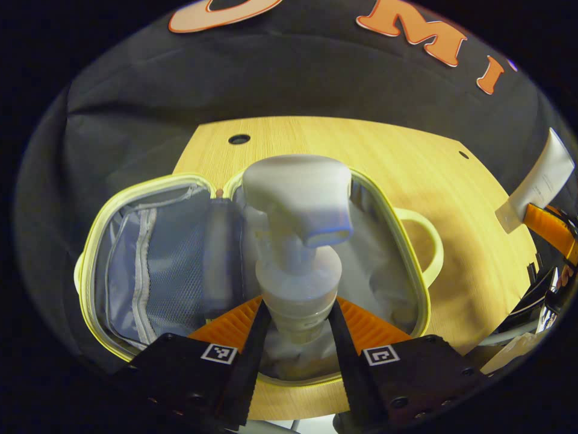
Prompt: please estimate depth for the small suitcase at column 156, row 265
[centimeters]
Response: approx. 20.7 cm

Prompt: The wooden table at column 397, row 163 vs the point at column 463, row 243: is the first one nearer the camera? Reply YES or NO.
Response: NO

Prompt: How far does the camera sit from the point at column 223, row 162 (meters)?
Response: approx. 0.407 m

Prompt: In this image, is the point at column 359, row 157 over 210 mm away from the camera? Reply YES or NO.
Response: YES

